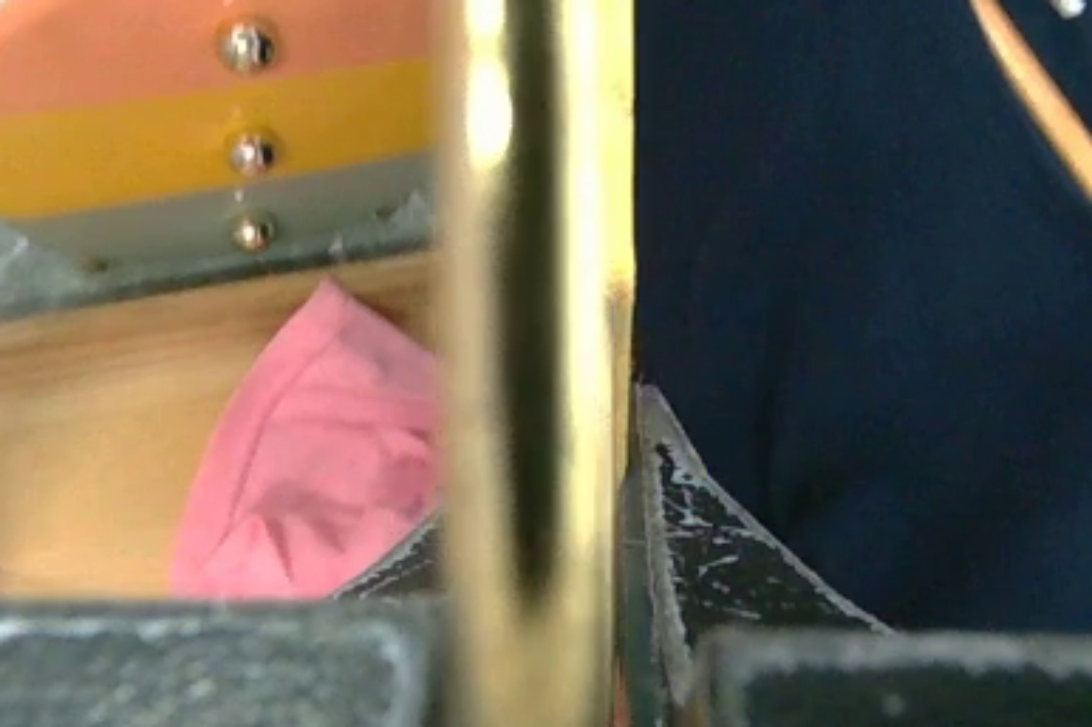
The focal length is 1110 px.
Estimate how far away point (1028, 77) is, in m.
0.31
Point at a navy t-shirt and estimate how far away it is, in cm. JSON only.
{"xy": [1017, 431], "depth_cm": 36.6}
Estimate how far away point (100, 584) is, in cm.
51.7
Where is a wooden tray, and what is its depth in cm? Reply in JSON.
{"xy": [41, 442], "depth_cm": 53.6}
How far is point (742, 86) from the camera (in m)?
0.39
